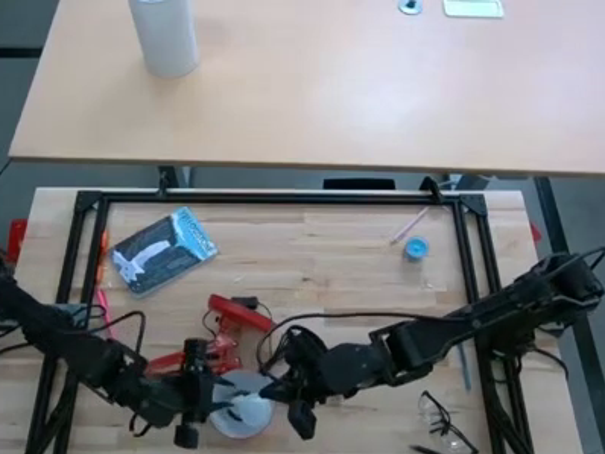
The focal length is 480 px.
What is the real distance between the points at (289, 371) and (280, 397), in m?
0.045
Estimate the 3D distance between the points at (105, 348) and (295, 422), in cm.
29.9
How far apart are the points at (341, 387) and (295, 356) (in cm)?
8.6
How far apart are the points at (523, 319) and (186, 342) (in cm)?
58.1
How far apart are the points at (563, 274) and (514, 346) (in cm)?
25.2
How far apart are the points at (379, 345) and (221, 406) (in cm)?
32.4
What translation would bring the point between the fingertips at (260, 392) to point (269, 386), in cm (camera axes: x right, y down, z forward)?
1.5, -1.2, -1.0
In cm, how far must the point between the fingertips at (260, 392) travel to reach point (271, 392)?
2.7
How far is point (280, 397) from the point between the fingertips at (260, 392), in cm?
3.9
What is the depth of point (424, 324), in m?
0.677
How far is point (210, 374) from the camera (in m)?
0.819
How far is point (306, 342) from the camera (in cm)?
70.9
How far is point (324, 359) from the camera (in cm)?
71.9
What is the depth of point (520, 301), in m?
0.642
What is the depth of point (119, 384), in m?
0.712
